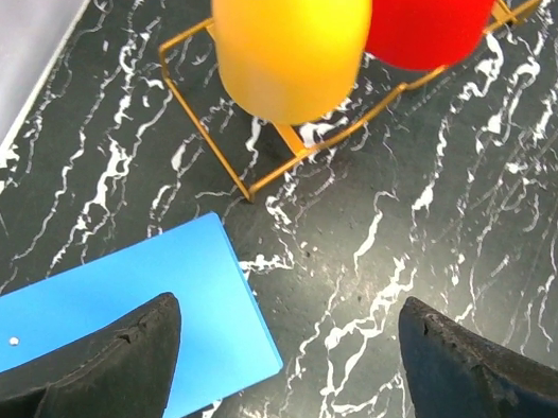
If the wrist camera rolled 180 degrees about its lens axis, on which side of the yellow disc would the blue card at (182, 262) appear, left or right? right
Suppose something hits the blue card at (182, 262) on the side opposite the yellow disc. Does the blue card at (182, 262) move left or right in the image? right
A robot must reject the incorrect claim about distance to the camera. Which does it reject: the blue card at (182, 262) is nearer or the yellow disc is nearer? the blue card is nearer
